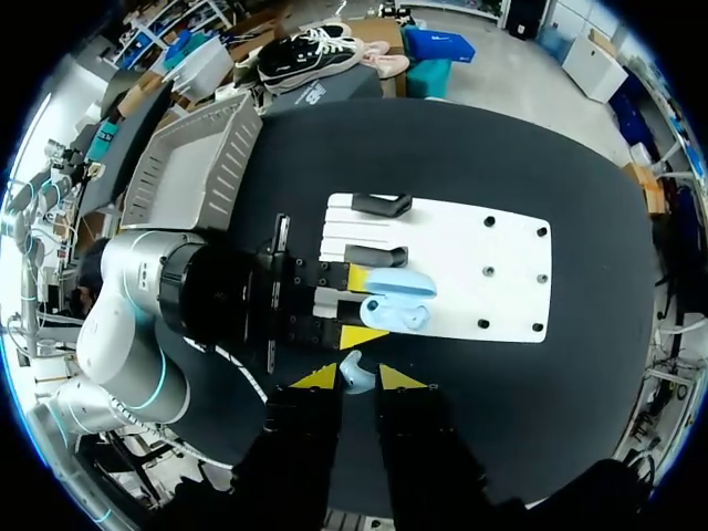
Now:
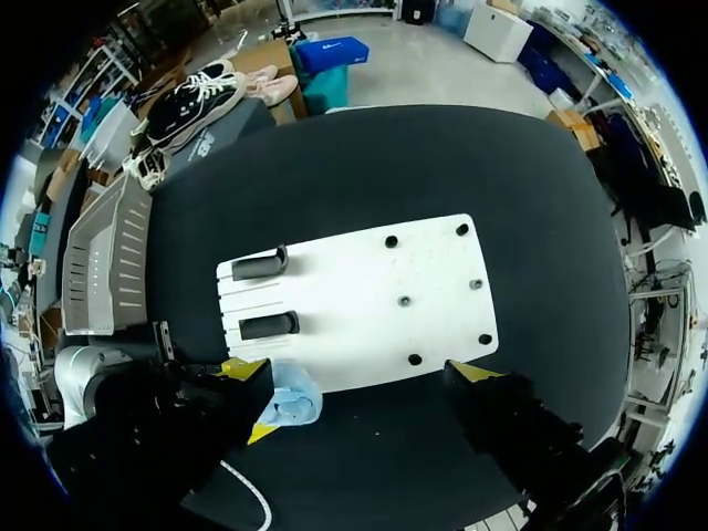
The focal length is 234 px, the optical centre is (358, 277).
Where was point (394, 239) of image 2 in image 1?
[492, 220]
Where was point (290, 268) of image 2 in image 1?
[405, 215]
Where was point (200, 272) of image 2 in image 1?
[308, 197]
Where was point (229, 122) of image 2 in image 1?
[341, 81]
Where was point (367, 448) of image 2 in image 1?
hidden
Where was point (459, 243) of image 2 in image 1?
[537, 242]
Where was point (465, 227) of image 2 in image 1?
[544, 230]
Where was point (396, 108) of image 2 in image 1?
[507, 118]
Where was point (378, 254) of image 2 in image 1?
[477, 228]
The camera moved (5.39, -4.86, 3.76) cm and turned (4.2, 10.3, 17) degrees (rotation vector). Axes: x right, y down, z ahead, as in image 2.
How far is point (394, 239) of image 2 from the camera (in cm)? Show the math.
In image 1: (492, 220)
Lens distortion: too large to triangulate
Depth ≈ 22.6 cm
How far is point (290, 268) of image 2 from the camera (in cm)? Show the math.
In image 1: (405, 215)
Lens distortion: small
Without the rotation = (405, 215) rotated by (-4.2, -10.3, -17) degrees = (345, 229)
Shift in x = 345 - 290 = 55 px
Pixels from centre = 345 - 358 = -13 px
Depth = (focal length * move right - pixels from centre * move ahead) / shift = (234 * 5.39 - (-13) * 3.76) / 55 = (1261.26 - (-48.88)) / 55 = 1310.14 / 55 = 23.8 cm
